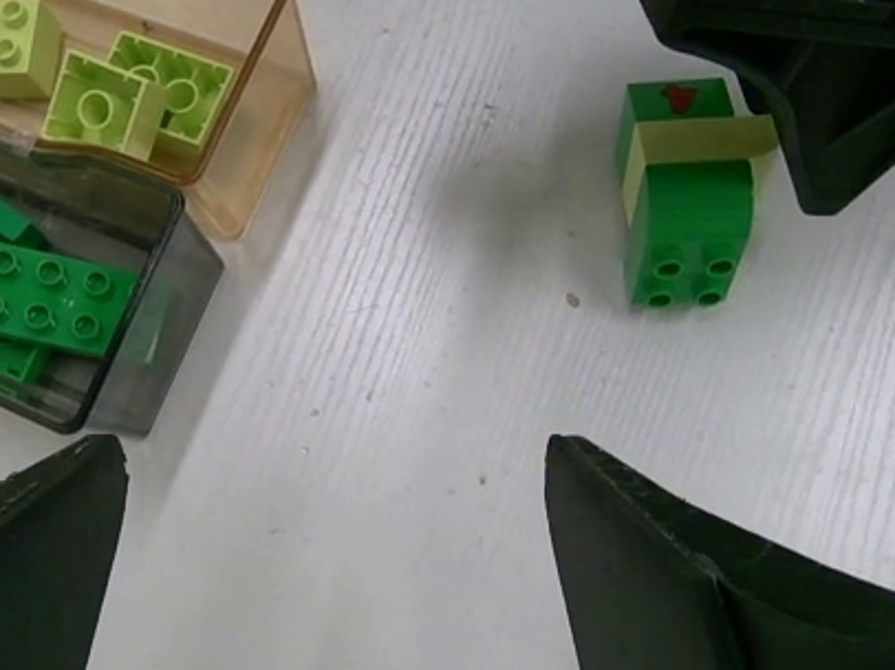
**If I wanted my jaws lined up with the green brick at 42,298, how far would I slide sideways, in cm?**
10 centimetres left

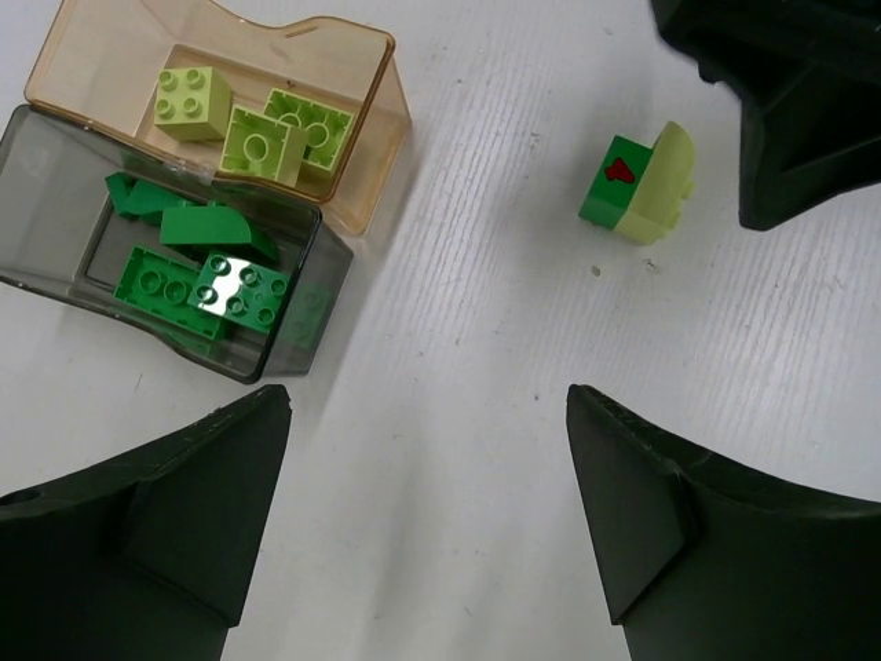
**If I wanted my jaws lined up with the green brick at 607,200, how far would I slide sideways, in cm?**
8 centimetres right

